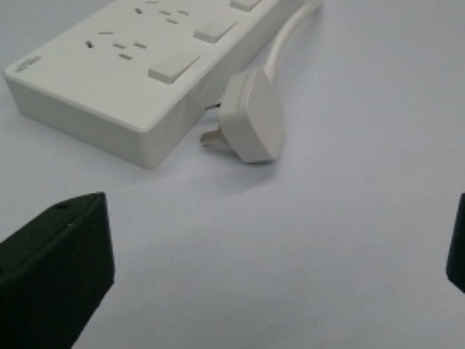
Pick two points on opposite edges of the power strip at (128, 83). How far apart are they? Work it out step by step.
Actual size: about 13.2 cm
Edge pixels: (7, 83), (274, 83)
Size in pixels = 274 - 7 = 267 px
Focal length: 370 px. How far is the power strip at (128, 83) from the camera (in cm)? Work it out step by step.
Depth = focal length * actual size / size in pixels = 370 * 13.2 / 267 = 18.3 cm
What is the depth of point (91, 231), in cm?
8.3
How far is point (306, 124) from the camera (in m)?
0.210
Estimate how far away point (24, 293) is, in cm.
6.4
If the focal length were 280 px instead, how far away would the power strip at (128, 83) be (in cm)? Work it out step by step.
Depth = focal length * actual size / size in pixels = 280 * 13.2 / 267 = 13.8 cm
